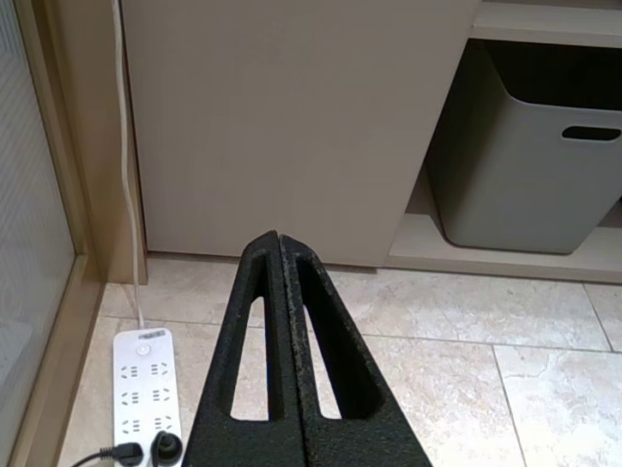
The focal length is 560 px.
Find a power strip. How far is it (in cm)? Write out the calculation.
Position in the image: (144, 367)
Opposite edges: (113, 408), (179, 407)
Apparent size = √((179 − 113)² + (408 − 407)²) = 66 px
Physical size ≈ 8.8 cm
Depth = focal length × physical size ÷ apparent size = 560 × 8.8 ÷ 66 = 74.7 cm
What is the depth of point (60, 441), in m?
0.74
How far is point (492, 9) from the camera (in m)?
0.65
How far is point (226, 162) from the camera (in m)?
0.81
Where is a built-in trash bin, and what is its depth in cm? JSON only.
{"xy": [563, 114], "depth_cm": 73.4}
